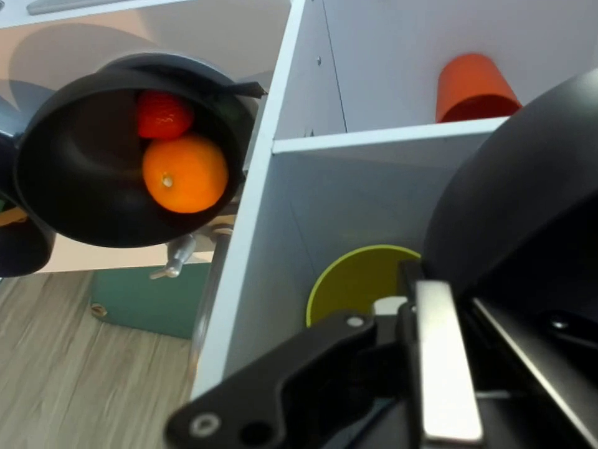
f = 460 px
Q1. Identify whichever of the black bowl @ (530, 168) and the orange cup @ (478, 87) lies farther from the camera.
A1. That would be the orange cup.

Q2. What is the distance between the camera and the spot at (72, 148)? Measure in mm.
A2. I'd estimate 396 millimetres.

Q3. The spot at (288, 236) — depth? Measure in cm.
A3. Estimated at 23.2 centimetres.

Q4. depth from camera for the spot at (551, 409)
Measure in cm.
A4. Maybe 8.0 centimetres.

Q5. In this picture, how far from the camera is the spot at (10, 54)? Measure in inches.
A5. The depth is 14.9 inches.

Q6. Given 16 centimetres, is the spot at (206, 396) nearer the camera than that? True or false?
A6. True

